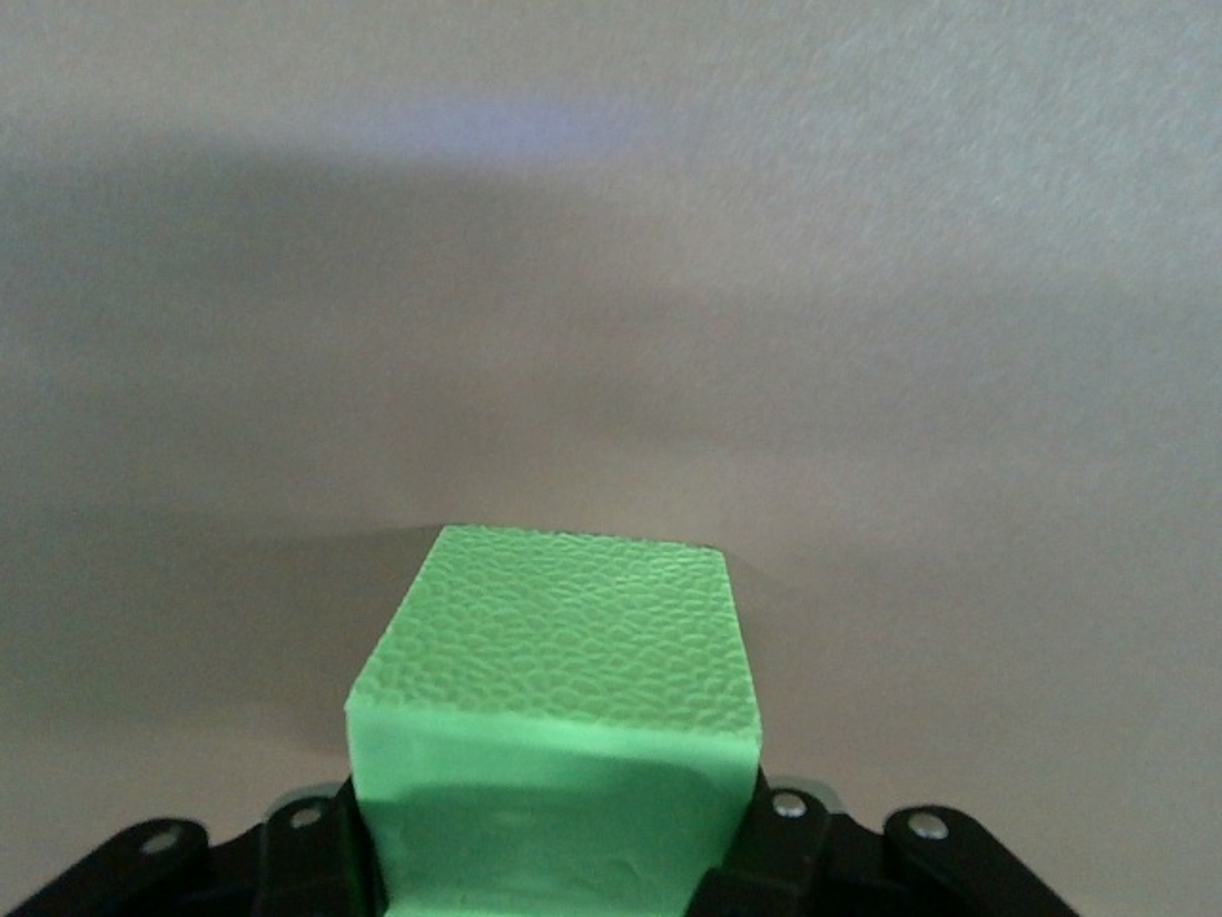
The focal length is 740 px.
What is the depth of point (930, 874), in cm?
9.5
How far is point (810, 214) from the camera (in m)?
0.137
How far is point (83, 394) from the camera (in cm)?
15.4
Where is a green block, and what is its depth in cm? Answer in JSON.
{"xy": [554, 715], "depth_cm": 10.5}
